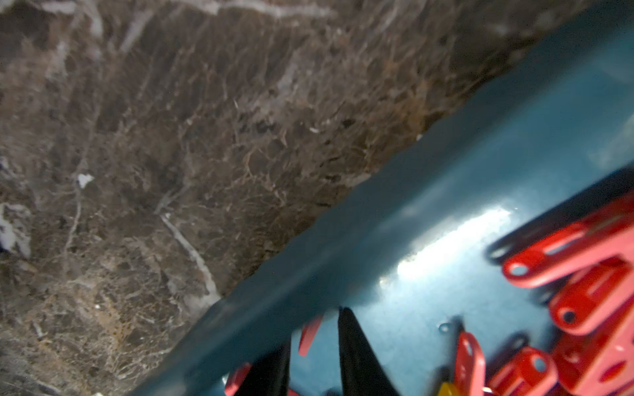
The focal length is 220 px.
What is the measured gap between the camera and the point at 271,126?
0.289 feet

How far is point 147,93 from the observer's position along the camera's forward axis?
9.1 centimetres

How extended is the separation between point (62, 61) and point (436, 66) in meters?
0.15

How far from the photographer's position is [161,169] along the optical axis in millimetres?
99

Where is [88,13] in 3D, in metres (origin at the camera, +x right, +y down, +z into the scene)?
(-0.087, -0.065, 0.086)

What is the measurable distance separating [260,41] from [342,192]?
0.200 ft

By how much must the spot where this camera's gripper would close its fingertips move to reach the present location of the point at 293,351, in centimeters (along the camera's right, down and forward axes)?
(-0.9, 2.3, 1.4)

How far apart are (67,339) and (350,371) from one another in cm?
17.7

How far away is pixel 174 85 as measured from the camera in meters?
0.09

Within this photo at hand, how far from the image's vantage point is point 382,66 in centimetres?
7.8

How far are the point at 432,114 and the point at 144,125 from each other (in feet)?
0.38

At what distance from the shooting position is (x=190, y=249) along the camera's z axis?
10.7 centimetres

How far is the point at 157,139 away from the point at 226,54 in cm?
4.5

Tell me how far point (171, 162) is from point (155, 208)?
0.02m

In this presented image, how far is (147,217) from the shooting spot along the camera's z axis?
0.11m

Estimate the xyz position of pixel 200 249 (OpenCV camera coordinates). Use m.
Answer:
(-0.053, 0.026, 0.107)

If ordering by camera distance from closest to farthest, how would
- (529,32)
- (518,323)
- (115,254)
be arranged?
(529,32), (518,323), (115,254)

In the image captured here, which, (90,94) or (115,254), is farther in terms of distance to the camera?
(115,254)

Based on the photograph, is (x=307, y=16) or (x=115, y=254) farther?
(x=115, y=254)

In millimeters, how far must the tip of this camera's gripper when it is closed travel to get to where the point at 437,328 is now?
55

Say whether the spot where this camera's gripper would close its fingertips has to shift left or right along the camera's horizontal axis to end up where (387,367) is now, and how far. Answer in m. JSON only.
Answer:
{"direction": "right", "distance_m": 0.036}

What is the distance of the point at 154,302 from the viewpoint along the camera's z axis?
0.12m

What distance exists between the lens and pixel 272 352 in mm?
69

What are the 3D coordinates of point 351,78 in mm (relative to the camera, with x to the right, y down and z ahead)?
(14, -38, 80)

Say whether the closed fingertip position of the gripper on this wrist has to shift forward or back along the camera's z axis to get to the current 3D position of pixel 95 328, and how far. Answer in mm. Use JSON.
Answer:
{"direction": "forward", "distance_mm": 35}

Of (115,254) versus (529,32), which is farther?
(115,254)

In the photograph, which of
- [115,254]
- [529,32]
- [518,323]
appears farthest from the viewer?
[115,254]
